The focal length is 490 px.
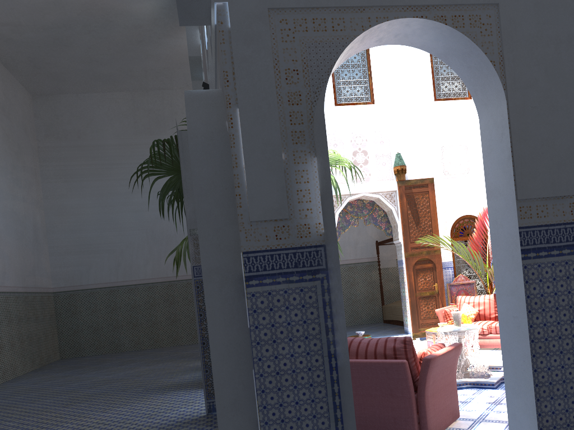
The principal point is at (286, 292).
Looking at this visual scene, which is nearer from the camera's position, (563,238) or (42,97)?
(563,238)

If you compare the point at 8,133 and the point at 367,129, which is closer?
the point at 367,129

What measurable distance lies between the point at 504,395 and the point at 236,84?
334 centimetres

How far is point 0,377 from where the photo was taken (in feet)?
23.0

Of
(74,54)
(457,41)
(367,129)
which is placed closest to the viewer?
(457,41)

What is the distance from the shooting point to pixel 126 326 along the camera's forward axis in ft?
32.2

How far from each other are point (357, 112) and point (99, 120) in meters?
5.30

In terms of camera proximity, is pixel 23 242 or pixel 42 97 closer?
pixel 23 242

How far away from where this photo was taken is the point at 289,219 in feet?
5.83

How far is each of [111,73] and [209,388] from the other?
291 inches

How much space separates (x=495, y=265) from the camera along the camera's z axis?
1.87m

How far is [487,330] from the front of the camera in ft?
20.5

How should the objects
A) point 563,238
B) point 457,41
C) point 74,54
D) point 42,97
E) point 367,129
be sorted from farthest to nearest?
point 42,97 > point 74,54 > point 367,129 > point 563,238 > point 457,41

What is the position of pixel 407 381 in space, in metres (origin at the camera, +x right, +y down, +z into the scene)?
(0.72, 0.53, 2.94)

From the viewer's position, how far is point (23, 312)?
8.10 meters

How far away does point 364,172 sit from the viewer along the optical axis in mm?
7660

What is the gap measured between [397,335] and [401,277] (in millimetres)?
931

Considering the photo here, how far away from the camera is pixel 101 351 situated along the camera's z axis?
975cm

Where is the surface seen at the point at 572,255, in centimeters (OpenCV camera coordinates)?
(113, -15, 194)

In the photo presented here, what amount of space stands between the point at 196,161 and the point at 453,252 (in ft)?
22.2

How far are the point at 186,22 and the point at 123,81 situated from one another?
802cm

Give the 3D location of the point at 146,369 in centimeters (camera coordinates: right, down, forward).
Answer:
(-200, 110, 700)

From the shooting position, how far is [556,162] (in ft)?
6.29
